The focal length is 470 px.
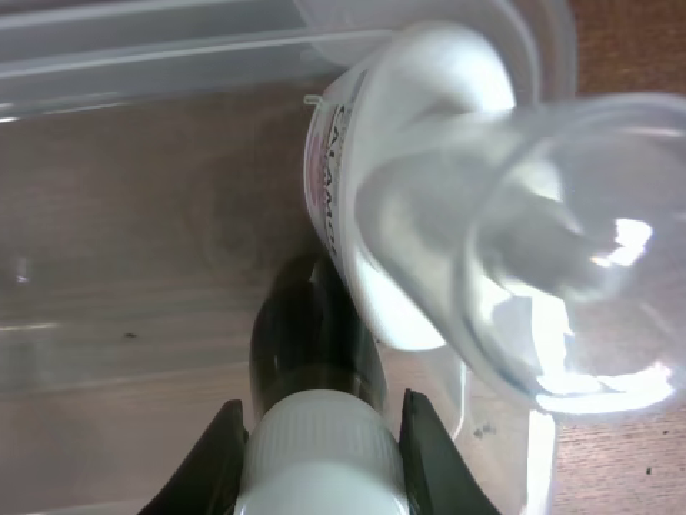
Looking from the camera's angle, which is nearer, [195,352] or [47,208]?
[47,208]

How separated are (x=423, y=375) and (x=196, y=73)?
156mm

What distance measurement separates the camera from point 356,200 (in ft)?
0.266

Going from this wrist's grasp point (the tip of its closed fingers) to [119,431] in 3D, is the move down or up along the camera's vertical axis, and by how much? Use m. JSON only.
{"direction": "down", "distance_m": 0.045}

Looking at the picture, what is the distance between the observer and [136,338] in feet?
0.620

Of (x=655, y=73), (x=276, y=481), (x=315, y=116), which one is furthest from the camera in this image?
(x=655, y=73)

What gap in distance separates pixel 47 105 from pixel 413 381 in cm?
18.6

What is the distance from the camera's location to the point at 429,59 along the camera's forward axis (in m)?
0.079

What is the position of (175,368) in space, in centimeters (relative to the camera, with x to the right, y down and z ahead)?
(-7.3, 4.8, 19.5)

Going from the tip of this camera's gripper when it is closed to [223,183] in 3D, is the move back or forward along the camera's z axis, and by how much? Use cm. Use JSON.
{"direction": "forward", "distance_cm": 8.2}

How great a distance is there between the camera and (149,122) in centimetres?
16.6

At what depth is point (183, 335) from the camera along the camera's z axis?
0.628 feet

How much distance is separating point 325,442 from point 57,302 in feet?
0.523

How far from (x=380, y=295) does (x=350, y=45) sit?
0.118 metres

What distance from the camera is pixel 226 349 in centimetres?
19.6

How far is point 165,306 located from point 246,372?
4.6 cm

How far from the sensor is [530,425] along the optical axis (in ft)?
0.742

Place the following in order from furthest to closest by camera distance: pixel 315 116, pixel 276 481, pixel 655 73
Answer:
pixel 655 73
pixel 315 116
pixel 276 481

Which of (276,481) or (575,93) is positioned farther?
(575,93)

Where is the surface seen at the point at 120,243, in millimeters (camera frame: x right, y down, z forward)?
(-89, -5, 177)

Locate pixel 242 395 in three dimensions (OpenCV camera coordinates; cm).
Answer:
(-4.5, 6.2, 20.4)

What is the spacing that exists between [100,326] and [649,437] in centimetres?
25.9

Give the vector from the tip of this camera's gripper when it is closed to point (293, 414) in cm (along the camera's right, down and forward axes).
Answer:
(0.2, -0.9, -1.8)

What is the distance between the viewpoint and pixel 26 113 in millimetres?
159

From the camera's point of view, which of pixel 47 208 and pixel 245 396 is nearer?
pixel 47 208

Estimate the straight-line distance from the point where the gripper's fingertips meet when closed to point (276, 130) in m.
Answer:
0.115

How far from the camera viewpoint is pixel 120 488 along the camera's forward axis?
210 mm
